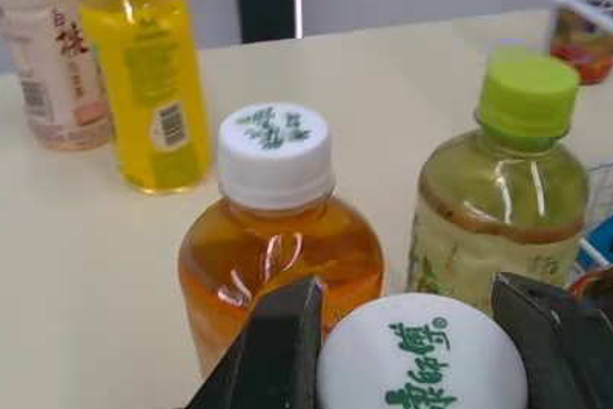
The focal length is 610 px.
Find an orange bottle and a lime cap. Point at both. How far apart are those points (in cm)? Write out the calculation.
Orange bottle: at (280, 228), depth ≈ 16.7 cm
Lime cap: at (529, 89), depth ≈ 18.1 cm
Offset in the image plane ≈ 8.4 cm
Depth offset = 18.1 − 16.7 = 1.4 cm
Total distance = √(offset in the image plane² + depth offset²) = √(8.4² + 1.4²) = 8.5 cm
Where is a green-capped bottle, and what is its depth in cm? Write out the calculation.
Location: (501, 188)
Opposite edges: (423, 166), (588, 194)
Span in pixels = √((588 − 423)² + (194 − 166)²) = 167 px
Physical span ≈ 5.7 cm
Distance from the camera = focal length × physical span ÷ span in pixels = 610 × 5.7 ÷ 167 = 20.8 cm
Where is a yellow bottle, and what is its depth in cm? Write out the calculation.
Location: (132, 16)
Opposite edges: (100, 67), (192, 43)
Span in pixels = √((192 − 100)² + (67 − 43)²) = 95 px
Physical span ≈ 5.3 cm
Distance from the camera = focal length × physical span ÷ span in pixels = 610 × 5.3 ÷ 95 = 34.0 cm
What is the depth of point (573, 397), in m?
0.068
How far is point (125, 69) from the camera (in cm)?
33.7
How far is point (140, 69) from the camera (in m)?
0.338
